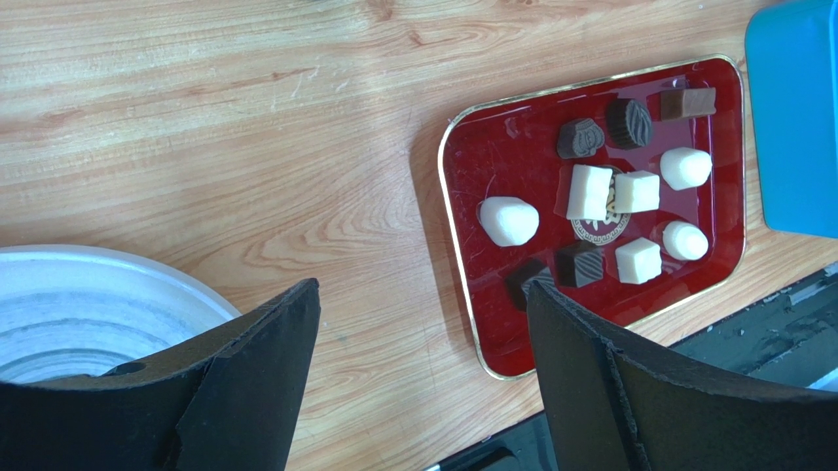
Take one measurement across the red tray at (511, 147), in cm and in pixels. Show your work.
Actual span: about 17.0 cm
Edges: (580, 84), (632, 323)
Span in pixels = sqrt((632 - 580)^2 + (323 - 84)^2) = 245 px
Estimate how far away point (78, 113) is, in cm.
18.0
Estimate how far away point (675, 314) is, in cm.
34.2
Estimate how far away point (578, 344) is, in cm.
9.9
